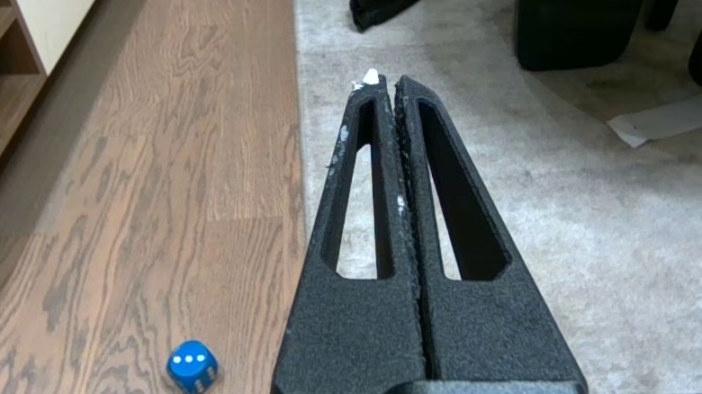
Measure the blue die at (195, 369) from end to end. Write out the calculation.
Physical span ≈ 6.9 cm
Endpoints: (174, 349), (212, 386)
Apparent span = √((212 - 174)² + (386 - 349)²) = 53 px
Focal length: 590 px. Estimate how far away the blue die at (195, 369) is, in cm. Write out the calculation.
Distance from the camera = focal length × physical span / apparent span = 590 × 6.9 / 53 = 76.8 cm
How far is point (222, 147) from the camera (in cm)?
109.9
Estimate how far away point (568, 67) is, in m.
1.253
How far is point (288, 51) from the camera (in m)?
1.328
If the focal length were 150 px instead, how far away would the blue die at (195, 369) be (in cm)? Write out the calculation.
Distance from the camera = focal length × physical span / apparent span = 150 × 6.9 / 53 = 19.5 cm
